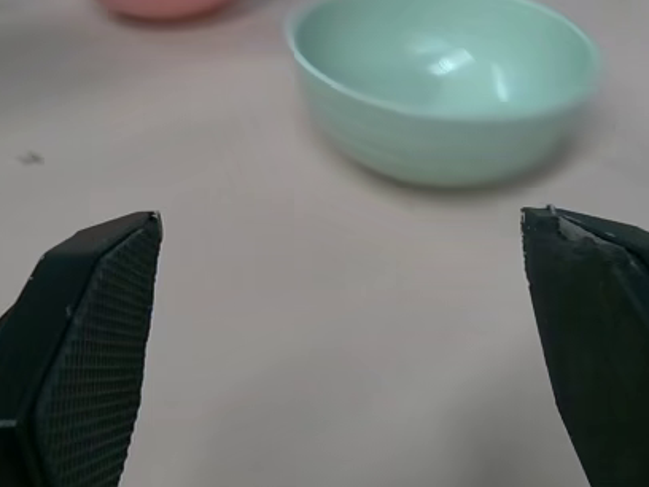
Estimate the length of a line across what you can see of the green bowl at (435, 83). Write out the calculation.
Actual span ≈ 11.6 cm
Edge pixels: (301, 83), (597, 83)
Span in pixels = 597 − 301 = 296 px
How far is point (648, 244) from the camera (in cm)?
7.5
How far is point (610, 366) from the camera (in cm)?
7.2
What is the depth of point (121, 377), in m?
0.08
